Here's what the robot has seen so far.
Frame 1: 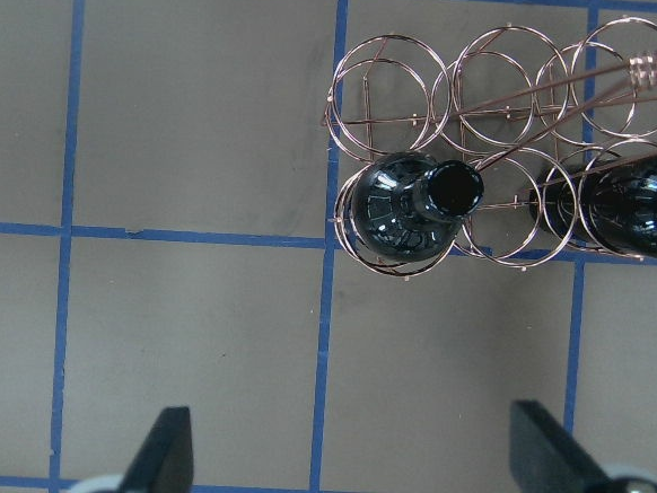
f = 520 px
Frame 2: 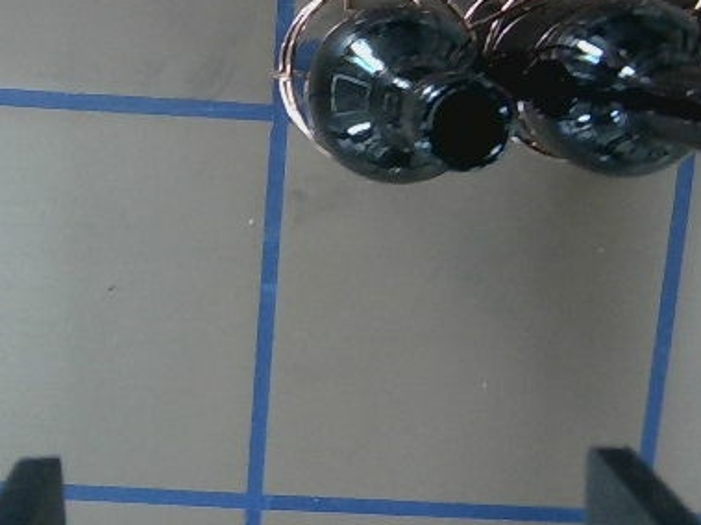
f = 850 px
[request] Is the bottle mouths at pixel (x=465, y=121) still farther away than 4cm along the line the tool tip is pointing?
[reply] yes
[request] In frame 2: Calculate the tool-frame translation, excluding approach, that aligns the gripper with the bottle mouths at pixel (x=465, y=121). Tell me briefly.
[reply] Slide 5cm right and 6cm up.
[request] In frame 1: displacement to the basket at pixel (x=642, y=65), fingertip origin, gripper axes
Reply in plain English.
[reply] 10cm right, 11cm up and 3cm forward to reach the basket at pixel (x=642, y=65).
